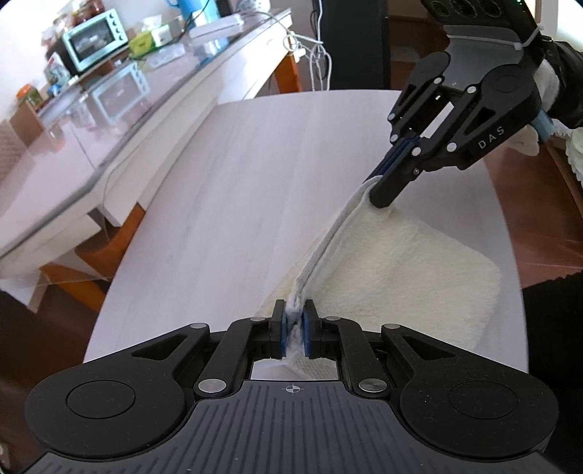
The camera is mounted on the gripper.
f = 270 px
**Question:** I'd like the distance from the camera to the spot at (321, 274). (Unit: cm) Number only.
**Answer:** 18.0

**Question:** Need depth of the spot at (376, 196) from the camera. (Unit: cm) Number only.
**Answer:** 19.3

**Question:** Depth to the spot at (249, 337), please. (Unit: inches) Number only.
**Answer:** 3.6

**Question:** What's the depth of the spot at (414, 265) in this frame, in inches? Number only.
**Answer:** 7.1

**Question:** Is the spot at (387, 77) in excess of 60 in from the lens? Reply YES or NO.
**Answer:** NO.

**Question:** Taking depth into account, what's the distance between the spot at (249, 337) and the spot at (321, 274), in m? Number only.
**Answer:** 0.096

